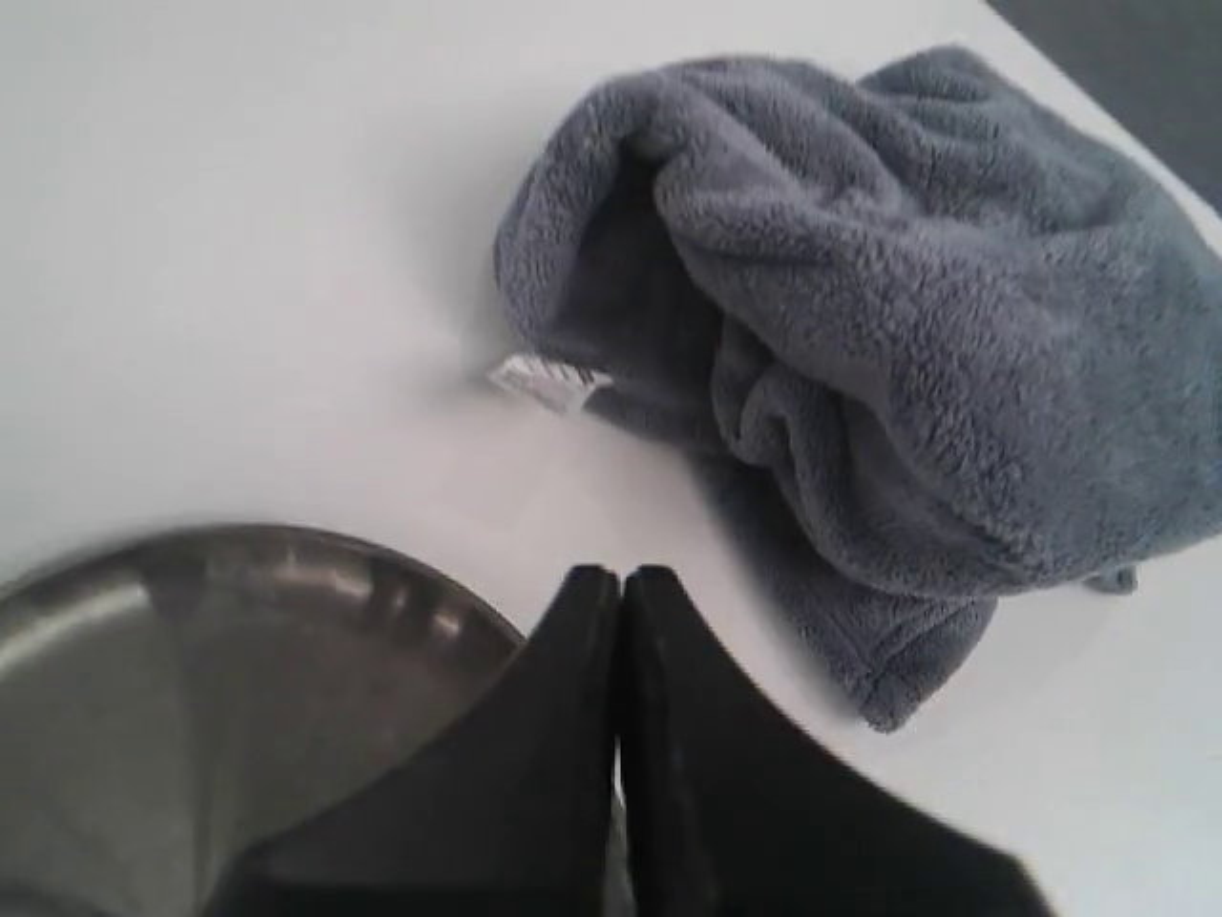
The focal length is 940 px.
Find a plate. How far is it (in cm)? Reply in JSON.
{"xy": [172, 671], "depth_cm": 30.9}
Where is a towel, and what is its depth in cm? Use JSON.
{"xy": [919, 327], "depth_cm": 24.1}
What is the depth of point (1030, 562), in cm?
23.6
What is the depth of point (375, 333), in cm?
36.7
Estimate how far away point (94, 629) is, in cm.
31.2
